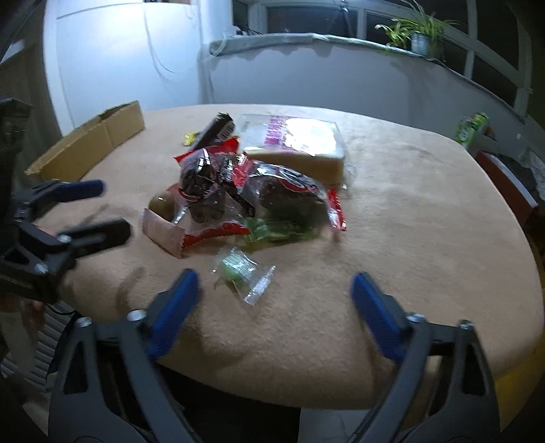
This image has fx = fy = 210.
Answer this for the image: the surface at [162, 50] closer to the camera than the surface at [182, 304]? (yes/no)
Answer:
No
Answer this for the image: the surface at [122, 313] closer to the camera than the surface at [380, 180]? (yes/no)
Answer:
Yes
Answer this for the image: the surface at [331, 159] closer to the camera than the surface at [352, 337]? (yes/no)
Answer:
No
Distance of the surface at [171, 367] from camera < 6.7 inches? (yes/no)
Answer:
Yes
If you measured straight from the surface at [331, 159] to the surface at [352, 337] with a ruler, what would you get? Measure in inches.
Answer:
5.3
